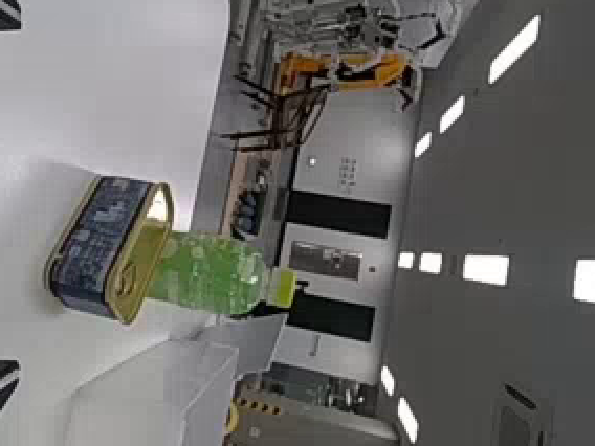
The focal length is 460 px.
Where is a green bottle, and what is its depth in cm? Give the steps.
Position in the image: (206, 273)
Opposite edges: (216, 312), (234, 241)
Span in pixels = sqrt((234 - 216)**2 + (312 - 241)**2) = 73 px
Actual span ~ 5.7 cm
Depth = focal length * actual span / span in pixels = 460 * 5.7 / 73 = 35.9 cm
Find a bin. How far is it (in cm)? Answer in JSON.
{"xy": [156, 392], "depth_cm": 37.1}
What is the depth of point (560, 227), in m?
3.468
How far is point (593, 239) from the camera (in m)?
2.987
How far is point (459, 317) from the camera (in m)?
5.492
